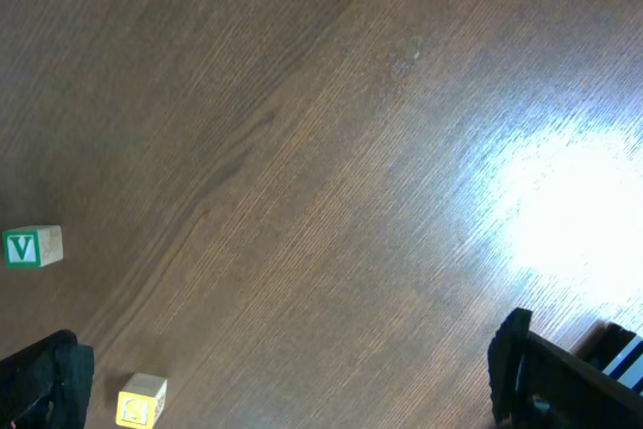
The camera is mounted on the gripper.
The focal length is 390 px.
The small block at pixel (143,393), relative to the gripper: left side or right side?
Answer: left
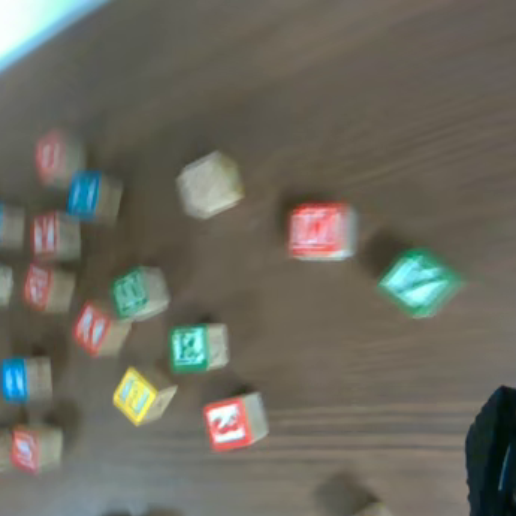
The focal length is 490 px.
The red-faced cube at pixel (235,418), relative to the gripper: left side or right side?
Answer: right
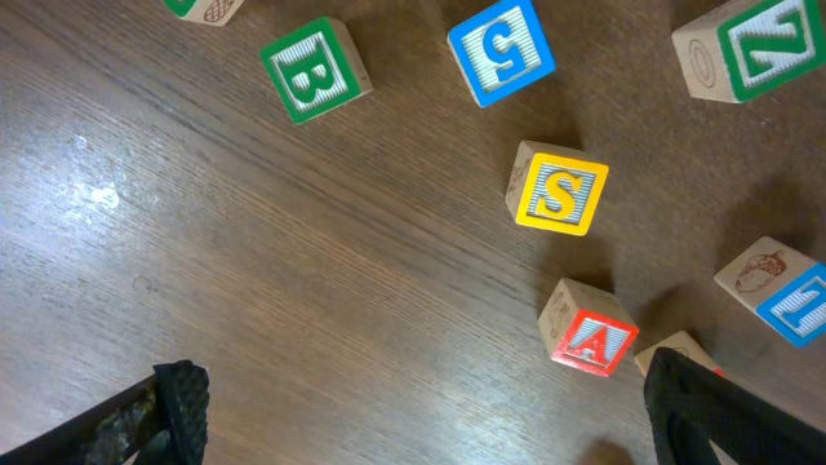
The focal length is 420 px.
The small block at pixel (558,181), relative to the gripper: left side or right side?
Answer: right
